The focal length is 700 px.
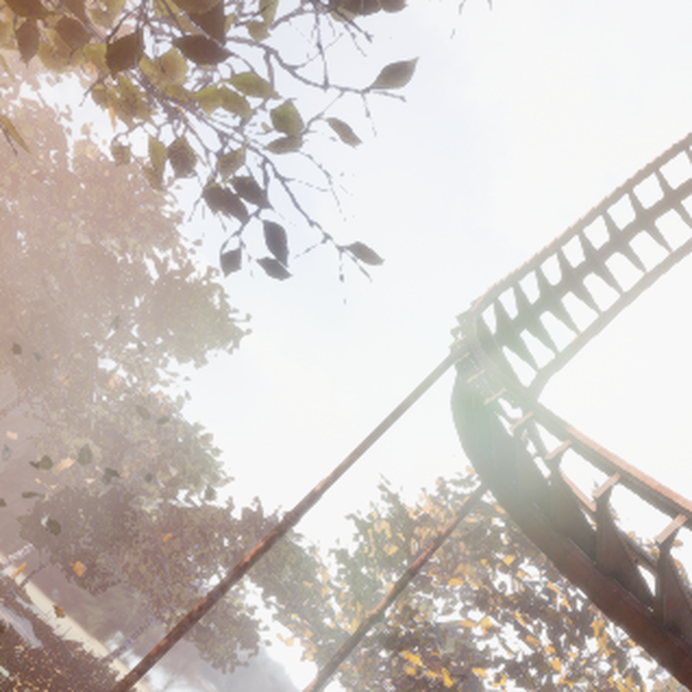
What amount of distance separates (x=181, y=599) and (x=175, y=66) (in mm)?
57257

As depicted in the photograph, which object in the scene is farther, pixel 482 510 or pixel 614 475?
pixel 482 510

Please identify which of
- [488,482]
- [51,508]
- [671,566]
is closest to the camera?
[671,566]

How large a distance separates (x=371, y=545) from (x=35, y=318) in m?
36.2

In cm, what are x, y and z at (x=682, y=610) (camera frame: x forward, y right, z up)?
(641, 337, -265)

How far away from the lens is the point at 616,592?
693 centimetres

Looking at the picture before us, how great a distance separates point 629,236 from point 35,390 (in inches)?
2090

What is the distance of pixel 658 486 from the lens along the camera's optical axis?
646 cm

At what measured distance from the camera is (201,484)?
230 feet

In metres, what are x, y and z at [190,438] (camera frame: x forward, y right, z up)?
(74.61, -15.42, -9.92)

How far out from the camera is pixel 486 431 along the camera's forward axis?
10.5 metres

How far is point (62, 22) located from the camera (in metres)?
8.94

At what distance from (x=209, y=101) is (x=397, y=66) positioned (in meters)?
2.62

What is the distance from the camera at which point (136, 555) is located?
67292 millimetres

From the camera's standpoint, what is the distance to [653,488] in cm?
647

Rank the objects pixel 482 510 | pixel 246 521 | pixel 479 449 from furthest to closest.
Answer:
pixel 246 521, pixel 482 510, pixel 479 449

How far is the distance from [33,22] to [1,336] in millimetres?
51763

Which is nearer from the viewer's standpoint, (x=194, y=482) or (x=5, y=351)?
(x=5, y=351)

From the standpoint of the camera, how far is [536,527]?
829 centimetres

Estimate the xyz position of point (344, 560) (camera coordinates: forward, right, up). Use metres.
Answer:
(69.92, 0.38, -21.91)

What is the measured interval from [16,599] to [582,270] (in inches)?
1893

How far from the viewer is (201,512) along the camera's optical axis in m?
65.5

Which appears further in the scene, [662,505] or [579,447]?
[579,447]
